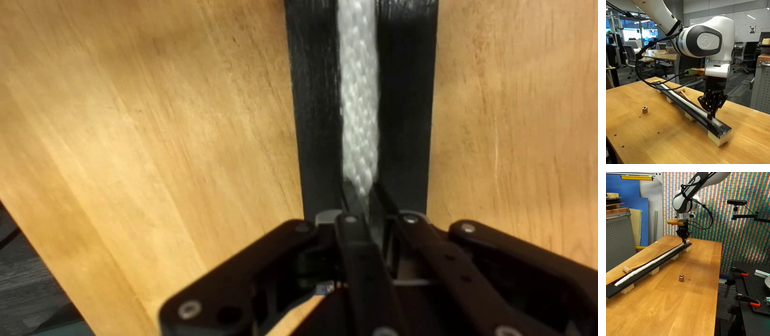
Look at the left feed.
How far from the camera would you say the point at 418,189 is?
0.179 m

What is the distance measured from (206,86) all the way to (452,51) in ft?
0.517

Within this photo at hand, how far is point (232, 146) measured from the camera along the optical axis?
246mm

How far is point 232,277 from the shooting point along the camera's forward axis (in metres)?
0.095

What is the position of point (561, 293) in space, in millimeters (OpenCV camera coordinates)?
(72, 34, 95)

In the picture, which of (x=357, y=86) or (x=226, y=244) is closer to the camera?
(x=357, y=86)

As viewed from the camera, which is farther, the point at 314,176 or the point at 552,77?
the point at 552,77

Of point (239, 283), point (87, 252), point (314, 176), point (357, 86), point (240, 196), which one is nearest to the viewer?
point (239, 283)

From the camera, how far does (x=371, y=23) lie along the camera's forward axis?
0.150 m

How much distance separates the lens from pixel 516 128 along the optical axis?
0.725 feet

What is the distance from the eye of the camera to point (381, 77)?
0.159m

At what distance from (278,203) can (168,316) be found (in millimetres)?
181

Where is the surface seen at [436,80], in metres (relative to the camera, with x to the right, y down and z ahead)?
(0.085, -0.056, 0.214)

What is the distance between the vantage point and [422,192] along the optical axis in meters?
0.180

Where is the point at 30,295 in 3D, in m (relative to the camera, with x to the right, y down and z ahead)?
(-1.186, 0.552, 1.507)

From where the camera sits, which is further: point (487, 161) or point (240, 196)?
point (240, 196)

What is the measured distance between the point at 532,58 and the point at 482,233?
146 millimetres

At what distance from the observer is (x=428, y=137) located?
0.168 meters

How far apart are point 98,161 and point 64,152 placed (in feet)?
0.088

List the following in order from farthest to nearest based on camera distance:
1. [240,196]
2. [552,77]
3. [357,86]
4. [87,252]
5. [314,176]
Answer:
[87,252] > [240,196] > [552,77] > [314,176] > [357,86]

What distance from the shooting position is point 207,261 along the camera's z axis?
288 mm

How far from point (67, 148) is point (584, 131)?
0.359m

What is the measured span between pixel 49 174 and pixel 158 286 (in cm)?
12.9
